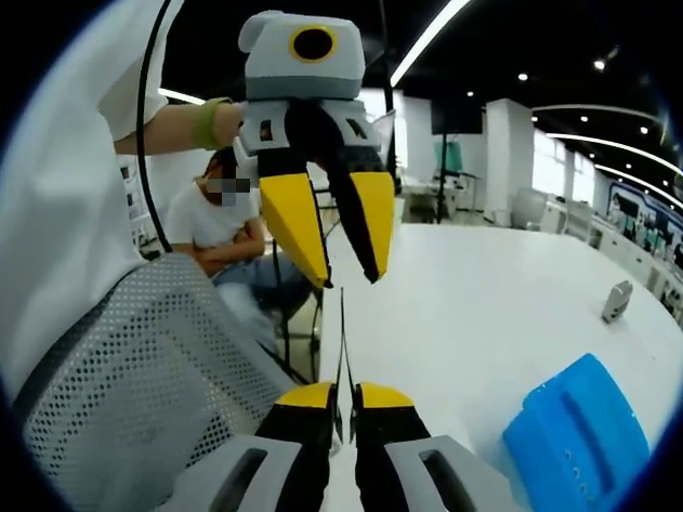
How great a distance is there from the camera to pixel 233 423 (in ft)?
0.329

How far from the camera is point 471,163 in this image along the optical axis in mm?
3704

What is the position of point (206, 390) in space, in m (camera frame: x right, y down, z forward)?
(-0.079, 0.075, 0.098)

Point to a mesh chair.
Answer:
(134, 362)

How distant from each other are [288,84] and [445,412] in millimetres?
267

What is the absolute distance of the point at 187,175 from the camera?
9.255ft

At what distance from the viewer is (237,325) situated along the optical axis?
13.1 centimetres

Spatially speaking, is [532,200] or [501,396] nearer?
[501,396]

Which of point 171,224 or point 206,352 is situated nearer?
point 206,352

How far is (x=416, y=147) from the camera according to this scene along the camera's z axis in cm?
370.2

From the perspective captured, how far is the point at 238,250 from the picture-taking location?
0.847 m

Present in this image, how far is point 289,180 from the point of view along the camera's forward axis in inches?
3.40

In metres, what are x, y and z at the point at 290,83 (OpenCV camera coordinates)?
(-0.031, -0.107, 0.109)

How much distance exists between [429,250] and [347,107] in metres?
0.402

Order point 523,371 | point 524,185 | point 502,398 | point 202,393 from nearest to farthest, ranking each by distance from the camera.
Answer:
point 202,393, point 502,398, point 523,371, point 524,185

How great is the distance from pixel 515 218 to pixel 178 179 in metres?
4.682

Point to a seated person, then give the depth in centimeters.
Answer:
[227,228], 81.8 centimeters

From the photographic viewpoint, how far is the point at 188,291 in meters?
0.109

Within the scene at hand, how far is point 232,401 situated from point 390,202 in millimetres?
143
